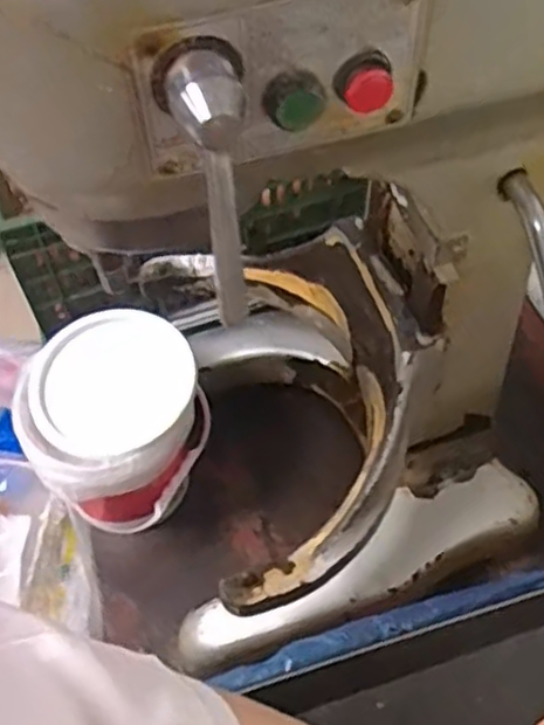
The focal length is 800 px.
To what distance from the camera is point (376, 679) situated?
1.679ft

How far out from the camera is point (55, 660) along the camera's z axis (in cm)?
30.1

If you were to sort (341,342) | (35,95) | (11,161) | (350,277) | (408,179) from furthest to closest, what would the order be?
1. (341,342)
2. (350,277)
3. (408,179)
4. (11,161)
5. (35,95)

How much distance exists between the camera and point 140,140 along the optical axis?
384mm

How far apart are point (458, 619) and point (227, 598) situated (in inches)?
9.39

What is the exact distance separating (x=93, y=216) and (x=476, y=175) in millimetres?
267

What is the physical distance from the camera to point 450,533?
853 millimetres

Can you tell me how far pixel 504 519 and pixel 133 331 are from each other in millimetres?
441

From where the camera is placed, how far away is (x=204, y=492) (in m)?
1.01

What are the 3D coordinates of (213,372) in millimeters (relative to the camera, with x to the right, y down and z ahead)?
(-74, 12, 990)

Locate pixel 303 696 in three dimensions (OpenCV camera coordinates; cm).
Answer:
(1.8, 20.5, 50.0)

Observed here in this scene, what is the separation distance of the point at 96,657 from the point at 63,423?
1.692 feet

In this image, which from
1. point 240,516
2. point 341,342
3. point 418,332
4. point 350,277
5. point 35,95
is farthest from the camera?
point 240,516

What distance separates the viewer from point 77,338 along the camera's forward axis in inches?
33.66

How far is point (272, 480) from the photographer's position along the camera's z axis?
1027 millimetres

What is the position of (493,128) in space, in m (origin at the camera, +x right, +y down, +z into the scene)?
(0.139, -0.149, 0.512)

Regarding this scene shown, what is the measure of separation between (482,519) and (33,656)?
64.5 centimetres

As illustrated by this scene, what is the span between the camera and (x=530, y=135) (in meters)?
0.54

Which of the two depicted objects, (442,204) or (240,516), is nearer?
(442,204)

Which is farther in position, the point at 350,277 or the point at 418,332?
the point at 350,277

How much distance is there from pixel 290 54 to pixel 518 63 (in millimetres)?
130

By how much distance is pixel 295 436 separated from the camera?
1030 mm

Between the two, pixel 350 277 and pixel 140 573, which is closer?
pixel 350 277
